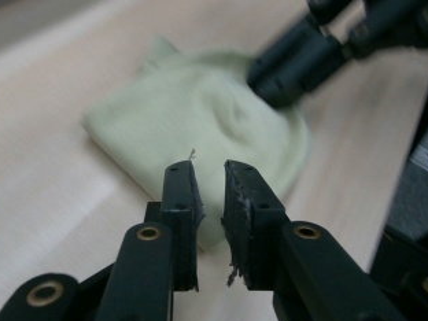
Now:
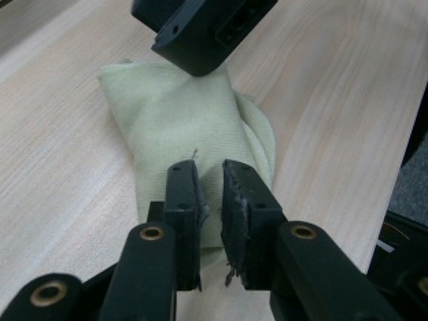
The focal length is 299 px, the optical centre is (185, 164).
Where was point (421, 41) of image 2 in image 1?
[425, 62]
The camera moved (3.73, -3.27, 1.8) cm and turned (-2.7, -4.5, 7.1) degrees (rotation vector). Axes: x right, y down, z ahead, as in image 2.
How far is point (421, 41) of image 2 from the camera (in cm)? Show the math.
Match in image 1: (425, 62)
Lens distortion: small
With the camera's turn undone = (425, 62) rotated by (2.7, 4.5, -7.1) degrees = (455, 5)
Shift in y = 5 - 41 = -36 px
Pixels from centre = 5 - 164 = -159 px
Depth = (focal length × move down - pixels from centre × move ahead) / shift = (299 × (-3.27) - (-159) × 1.8) / (-36) = (-977.73 - (-286.2)) / (-36) = -691.53 / (-36) = 19.2 cm
